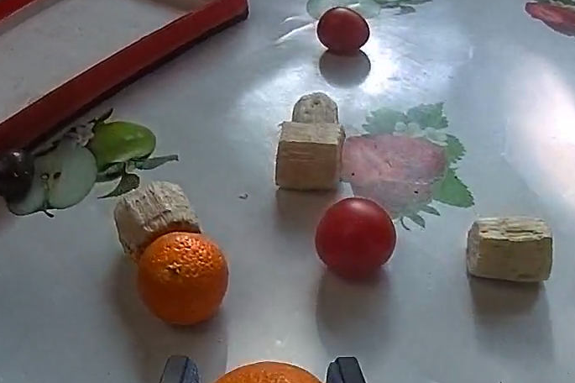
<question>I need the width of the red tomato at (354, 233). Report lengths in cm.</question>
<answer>3.2 cm.</answer>
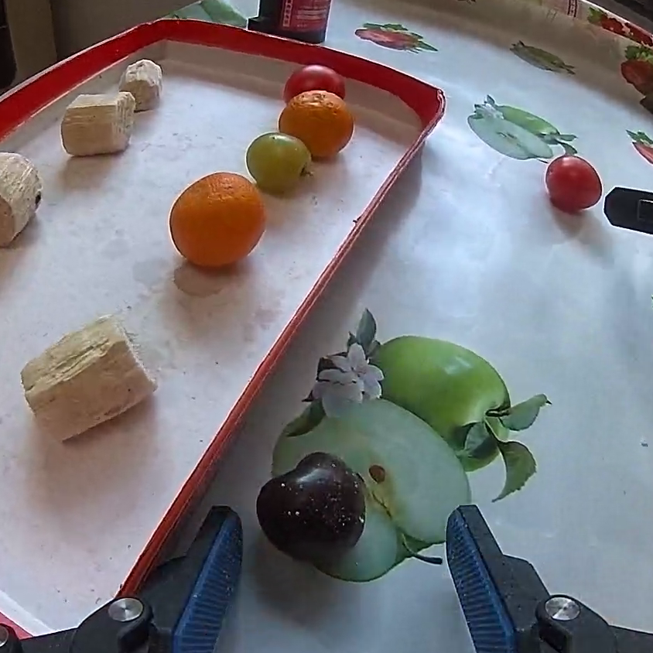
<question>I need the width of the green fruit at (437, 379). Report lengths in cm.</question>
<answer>4.3 cm.</answer>
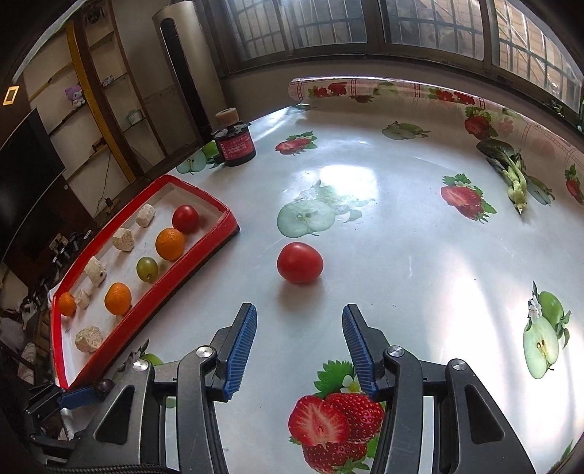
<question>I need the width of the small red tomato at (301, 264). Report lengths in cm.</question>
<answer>3.4 cm.</answer>
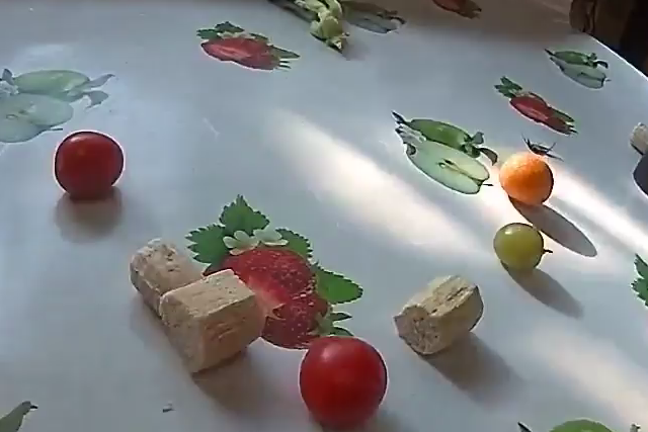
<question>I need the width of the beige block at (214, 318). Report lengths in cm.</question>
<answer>3.5 cm.</answer>
